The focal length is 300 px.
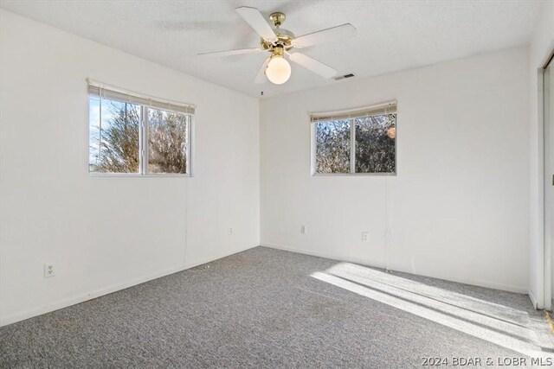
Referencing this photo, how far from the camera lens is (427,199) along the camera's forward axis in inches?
136

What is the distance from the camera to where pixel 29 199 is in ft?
8.01

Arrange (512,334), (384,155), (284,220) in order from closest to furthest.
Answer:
(512,334), (384,155), (284,220)

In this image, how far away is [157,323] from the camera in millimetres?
2350

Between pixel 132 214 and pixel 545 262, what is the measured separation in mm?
3794

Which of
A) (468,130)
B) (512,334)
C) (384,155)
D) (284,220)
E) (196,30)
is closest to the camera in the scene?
(512,334)

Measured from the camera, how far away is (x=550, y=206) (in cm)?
244

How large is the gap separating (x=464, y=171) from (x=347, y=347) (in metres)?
2.26

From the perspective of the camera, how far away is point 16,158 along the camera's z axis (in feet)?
7.77

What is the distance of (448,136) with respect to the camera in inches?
129

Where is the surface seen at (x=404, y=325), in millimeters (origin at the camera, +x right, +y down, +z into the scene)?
(969, 1071, 2314)

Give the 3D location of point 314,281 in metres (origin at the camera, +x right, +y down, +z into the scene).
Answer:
(0.41, 1.05, 3.30)

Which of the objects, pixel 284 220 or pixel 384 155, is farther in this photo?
pixel 284 220

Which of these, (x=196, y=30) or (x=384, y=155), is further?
(x=384, y=155)

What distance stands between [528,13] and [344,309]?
2.74 m

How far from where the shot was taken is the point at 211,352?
1.98m

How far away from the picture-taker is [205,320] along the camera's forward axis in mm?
2412

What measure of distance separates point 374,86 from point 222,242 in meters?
2.87

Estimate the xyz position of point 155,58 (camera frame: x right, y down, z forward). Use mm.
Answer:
(-1289, -1340, 3232)

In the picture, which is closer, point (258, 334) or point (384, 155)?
point (258, 334)

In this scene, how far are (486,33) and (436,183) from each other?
59.0 inches

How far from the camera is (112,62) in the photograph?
117 inches

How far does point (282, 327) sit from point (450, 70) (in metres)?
3.09
